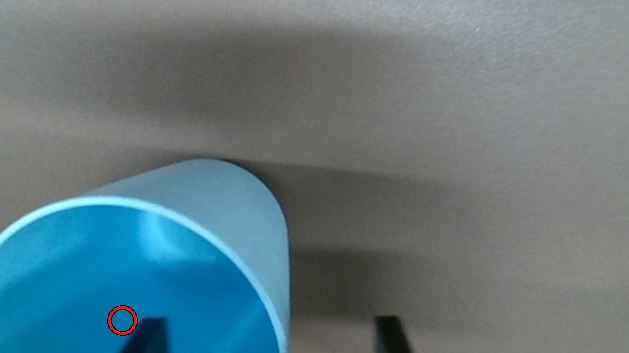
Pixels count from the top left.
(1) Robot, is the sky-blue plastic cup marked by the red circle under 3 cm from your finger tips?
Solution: No.
